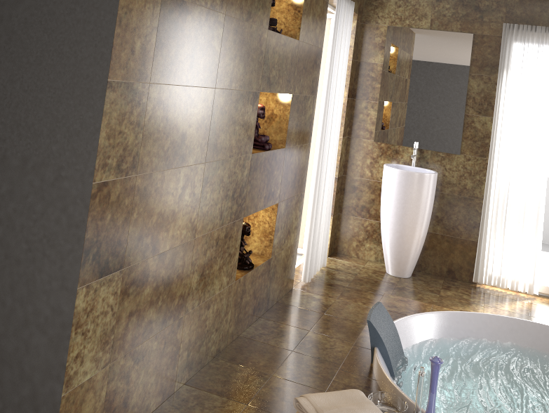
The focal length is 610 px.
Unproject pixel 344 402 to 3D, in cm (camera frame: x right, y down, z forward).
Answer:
(29, 78, 279)

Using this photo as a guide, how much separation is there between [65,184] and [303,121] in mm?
2382

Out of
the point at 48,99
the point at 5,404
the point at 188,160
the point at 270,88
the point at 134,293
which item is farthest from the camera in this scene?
the point at 270,88

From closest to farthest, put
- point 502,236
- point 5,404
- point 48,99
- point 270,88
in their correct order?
point 48,99
point 5,404
point 270,88
point 502,236

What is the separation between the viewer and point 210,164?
3.00m

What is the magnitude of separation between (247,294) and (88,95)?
6.63 ft

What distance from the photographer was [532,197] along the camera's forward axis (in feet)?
17.0

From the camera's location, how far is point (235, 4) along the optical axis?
2879mm

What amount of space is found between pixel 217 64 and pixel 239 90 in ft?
1.09

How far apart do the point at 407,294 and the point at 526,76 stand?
2.07 m

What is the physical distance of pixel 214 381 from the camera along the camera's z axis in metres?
3.31

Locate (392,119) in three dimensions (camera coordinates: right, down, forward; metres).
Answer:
(1.08, -0.77, 5.52)

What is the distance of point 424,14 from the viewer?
5272 millimetres

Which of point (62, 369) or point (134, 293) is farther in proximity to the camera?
point (134, 293)

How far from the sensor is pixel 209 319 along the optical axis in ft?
11.1

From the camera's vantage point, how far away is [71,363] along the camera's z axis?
90.0 inches

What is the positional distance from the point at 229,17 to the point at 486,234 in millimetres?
3419

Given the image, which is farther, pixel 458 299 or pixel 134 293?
pixel 458 299

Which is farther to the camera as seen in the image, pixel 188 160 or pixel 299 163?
pixel 299 163

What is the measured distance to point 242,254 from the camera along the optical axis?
386 cm

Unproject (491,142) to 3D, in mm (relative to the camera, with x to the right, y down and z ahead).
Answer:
(1865, -537, 5229)

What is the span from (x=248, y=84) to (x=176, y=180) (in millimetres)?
803

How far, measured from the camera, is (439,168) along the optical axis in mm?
5450
